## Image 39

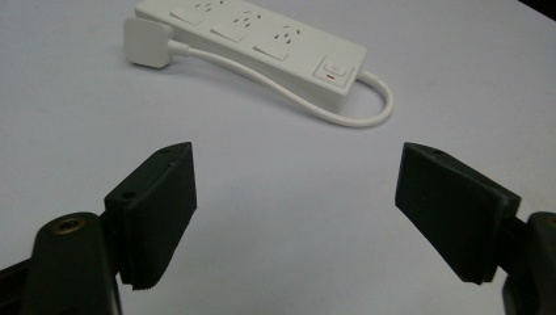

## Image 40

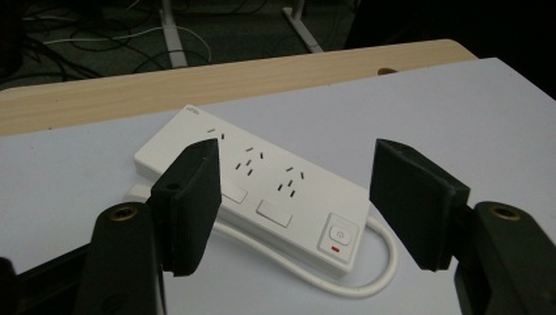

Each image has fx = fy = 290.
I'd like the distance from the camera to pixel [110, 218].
6.7 cm
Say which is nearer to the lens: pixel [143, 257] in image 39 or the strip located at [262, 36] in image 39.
Pixel [143, 257] in image 39
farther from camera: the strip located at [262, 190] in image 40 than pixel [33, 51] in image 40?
No
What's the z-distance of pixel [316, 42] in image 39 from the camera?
27.2 cm
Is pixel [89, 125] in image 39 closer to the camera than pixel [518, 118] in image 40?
Yes
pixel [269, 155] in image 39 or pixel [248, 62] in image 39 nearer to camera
Pixel [269, 155] in image 39
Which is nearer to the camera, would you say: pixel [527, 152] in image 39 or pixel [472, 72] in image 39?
Pixel [527, 152] in image 39
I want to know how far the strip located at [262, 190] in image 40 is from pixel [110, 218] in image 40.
19.1 cm
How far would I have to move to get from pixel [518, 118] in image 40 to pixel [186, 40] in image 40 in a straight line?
139.5 cm
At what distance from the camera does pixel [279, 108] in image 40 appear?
36.0 cm
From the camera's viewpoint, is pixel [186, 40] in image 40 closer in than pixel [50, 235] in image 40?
No
